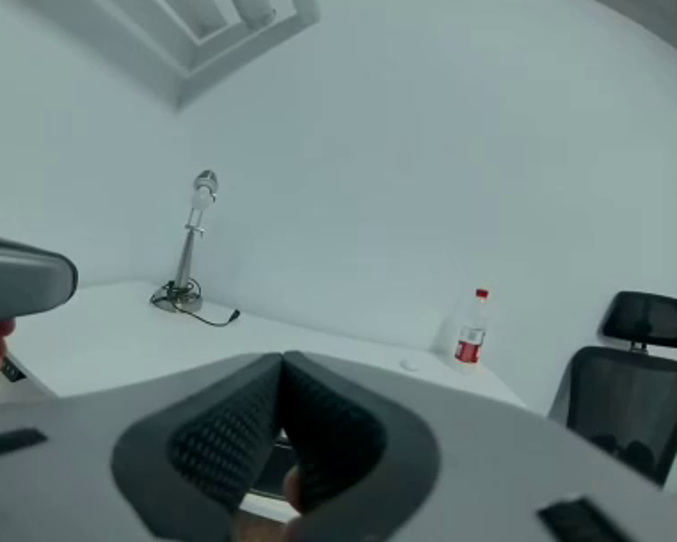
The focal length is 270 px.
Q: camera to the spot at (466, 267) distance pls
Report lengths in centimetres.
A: It's about 83.9 cm away.
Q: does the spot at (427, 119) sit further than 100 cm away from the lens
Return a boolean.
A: false
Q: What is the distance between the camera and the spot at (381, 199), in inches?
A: Its depth is about 32.6 in.
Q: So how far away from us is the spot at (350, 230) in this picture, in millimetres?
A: Its depth is about 842 mm.
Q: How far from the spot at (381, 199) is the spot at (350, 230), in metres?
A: They're about 0.134 m apart.
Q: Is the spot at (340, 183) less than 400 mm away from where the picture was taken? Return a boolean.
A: false
